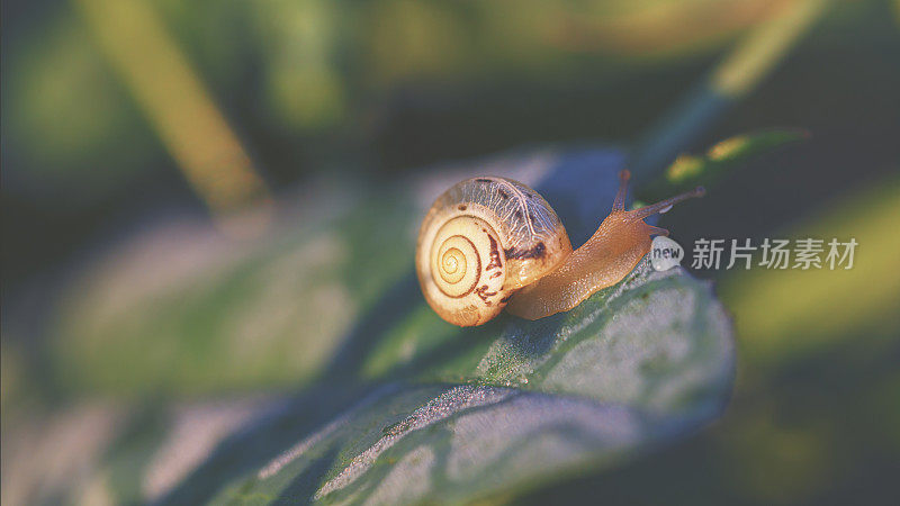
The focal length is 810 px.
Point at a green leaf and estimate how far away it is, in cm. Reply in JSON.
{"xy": [717, 162], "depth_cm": 5.5}
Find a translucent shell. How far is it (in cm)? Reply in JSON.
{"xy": [486, 247], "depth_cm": 6.5}
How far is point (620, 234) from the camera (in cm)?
6.1
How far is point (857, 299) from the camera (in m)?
0.080
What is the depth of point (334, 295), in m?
0.079
